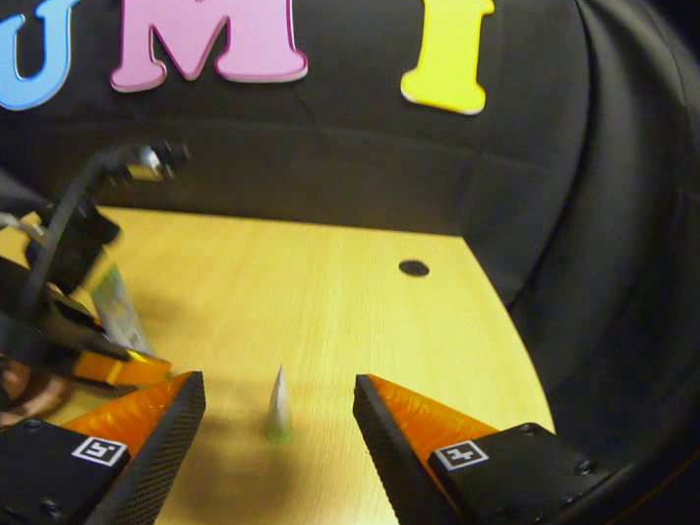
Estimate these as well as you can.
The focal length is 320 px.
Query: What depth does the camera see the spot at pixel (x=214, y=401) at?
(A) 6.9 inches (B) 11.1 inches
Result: (B)
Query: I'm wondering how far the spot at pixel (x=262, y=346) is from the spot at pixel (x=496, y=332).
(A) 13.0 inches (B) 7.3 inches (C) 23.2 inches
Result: (A)
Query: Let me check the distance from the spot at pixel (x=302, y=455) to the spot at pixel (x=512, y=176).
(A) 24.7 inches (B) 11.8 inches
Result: (A)
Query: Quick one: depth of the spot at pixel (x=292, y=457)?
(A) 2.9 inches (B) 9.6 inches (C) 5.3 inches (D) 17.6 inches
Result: (B)
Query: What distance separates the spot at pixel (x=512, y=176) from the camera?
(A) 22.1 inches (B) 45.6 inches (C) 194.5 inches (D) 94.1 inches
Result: (A)
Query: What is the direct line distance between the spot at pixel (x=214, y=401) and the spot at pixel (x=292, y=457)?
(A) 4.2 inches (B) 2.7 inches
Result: (A)
